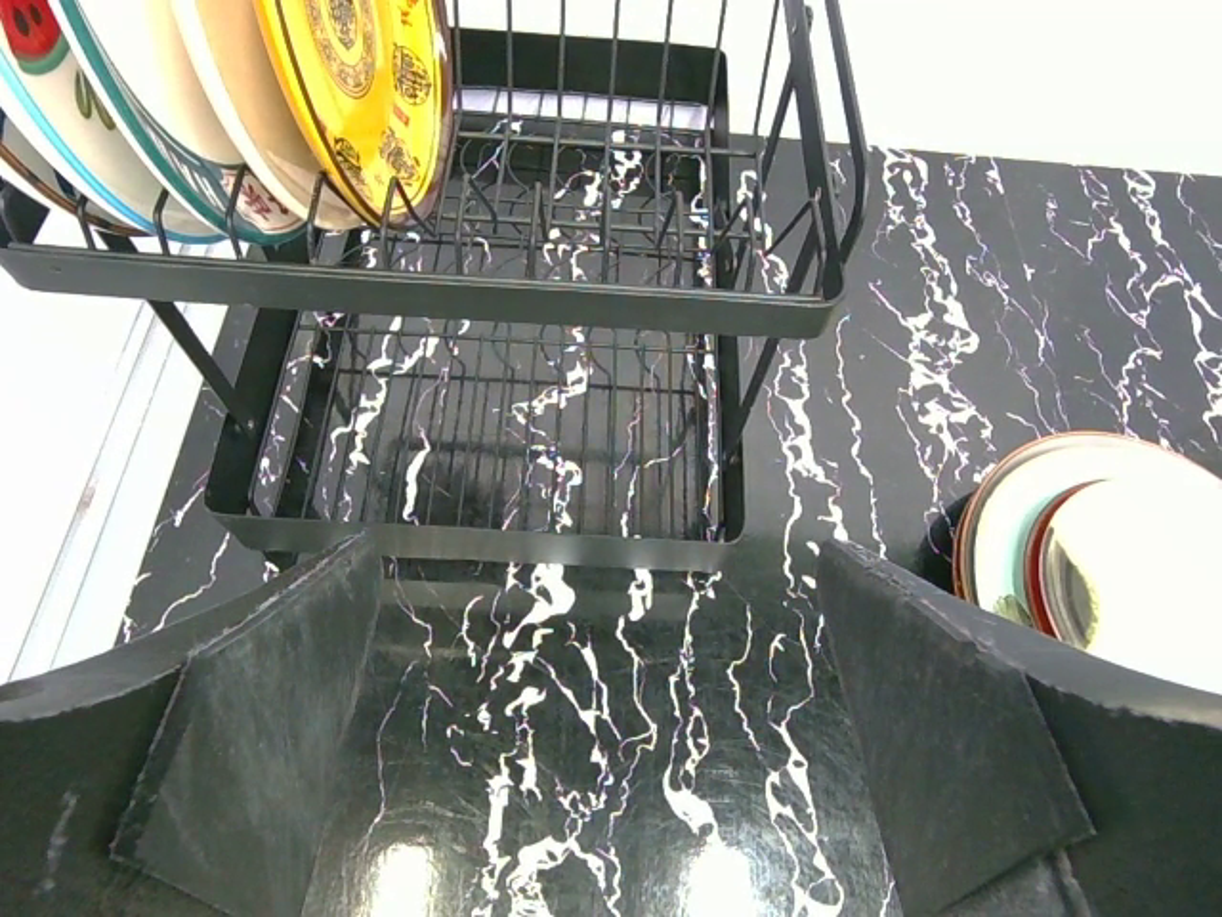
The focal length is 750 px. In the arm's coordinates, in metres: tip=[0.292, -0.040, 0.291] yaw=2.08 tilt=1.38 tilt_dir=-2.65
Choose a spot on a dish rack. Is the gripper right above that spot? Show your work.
Dish rack: pixel (489, 377)
Going straight down, the gripper lands at: (568, 759)
Error right in the image ≈ -0.061 m
Error up in the image ≈ 0.240 m
Image right, in the arm's axes = (cos(yaw), sin(yaw)) = (cos(2.08), sin(2.08)) = (-0.487, 0.873)
Image up, in the arm's axes = (-sin(yaw), cos(yaw)) = (-0.873, -0.487)
Move = error right · image right + error up · image up = -0.061 · (-0.487, 0.873) + 0.240 · (-0.873, -0.487) = (-0.180, -0.170) m
New position = tip + move = (0.292, -0.040) + (-0.180, -0.170) = (0.112, -0.210) m
Distance to move = √((-0.180)² + (-0.170)²) = 0.248 m
Lined up (within 0.02 m)? 0.248 ≥ 0.02, so no
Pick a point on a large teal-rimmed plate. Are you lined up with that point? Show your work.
Large teal-rimmed plate: pixel (201, 182)
Going straight down, the gripper lands at: (568, 759)
Error right in the image ≈ -0.121 m
Error up in the image ≈ 0.126 m
Image right, in the arm's axes = (cos(yaw), sin(yaw)) = (cos(2.08), sin(2.08)) = (-0.487, 0.873)
Image up, in the arm's axes = (-sin(yaw), cos(yaw)) = (-0.873, -0.487)
Move = error right · image right + error up · image up = -0.121 · (-0.487, 0.873) + 0.126 · (-0.873, -0.487) = (-0.051, -0.167) m
New position = tip + move = (0.292, -0.040) + (-0.051, -0.167) = (0.241, -0.207) m
Distance to move = √((-0.051)² + (-0.167)²) = 0.175 m
Lined up (within 0.02 m)? 0.175 ≥ 0.02, so no
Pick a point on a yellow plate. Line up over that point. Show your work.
Yellow plate: pixel (363, 65)
Going straight down, the gripper lands at: (568, 759)
Error right in the image ≈ -0.089 m
Error up in the image ≈ 0.204 m
Image right, in the arm's axes = (cos(yaw), sin(yaw)) = (cos(2.08), sin(2.08)) = (-0.487, 0.873)
Image up, in the arm's axes = (-sin(yaw), cos(yaw)) = (-0.873, -0.487)
Move = error right · image right + error up · image up = -0.089 · (-0.487, 0.873) + 0.204 · (-0.873, -0.487) = (-0.135, -0.177) m
New position = tip + move = (0.292, -0.040) + (-0.135, -0.177) = (0.157, -0.217) m
Distance to move = √((-0.135)² + (-0.177)²) = 0.223 m
Lined up to begin with (within 0.02 m)? 0.223 ≥ 0.02, so no
